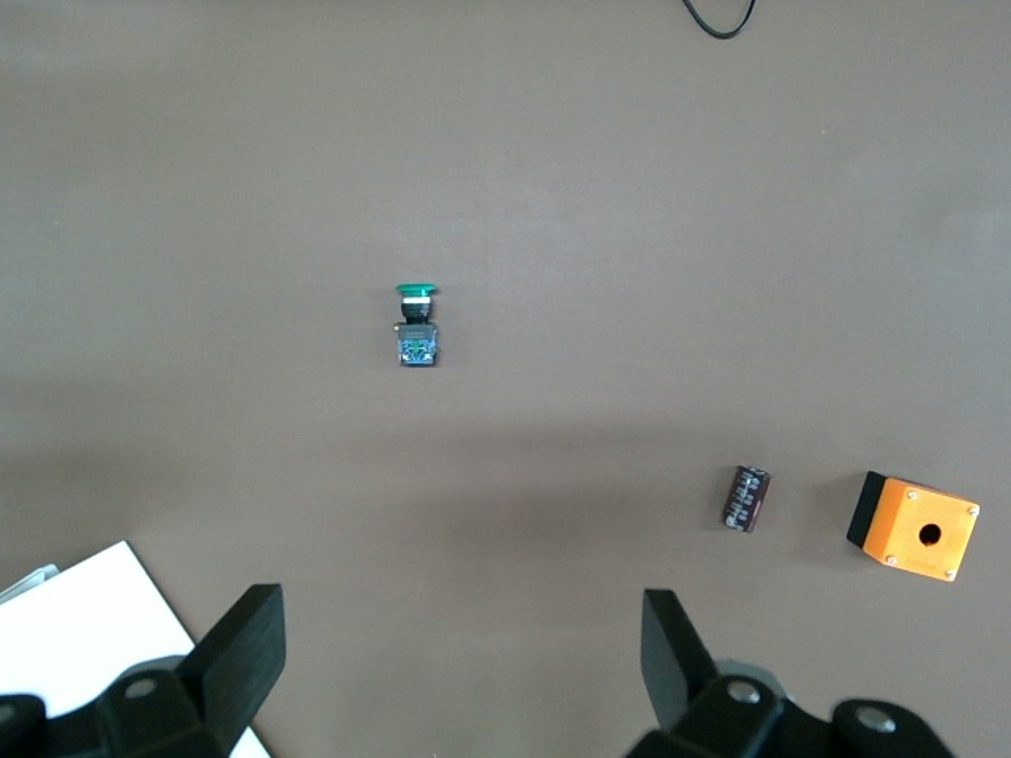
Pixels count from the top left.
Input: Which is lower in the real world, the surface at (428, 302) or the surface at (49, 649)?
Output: The surface at (428, 302)
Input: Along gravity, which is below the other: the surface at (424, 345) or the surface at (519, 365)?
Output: The surface at (519, 365)
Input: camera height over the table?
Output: About 24.2 inches
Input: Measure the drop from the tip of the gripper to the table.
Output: About 18.1 inches
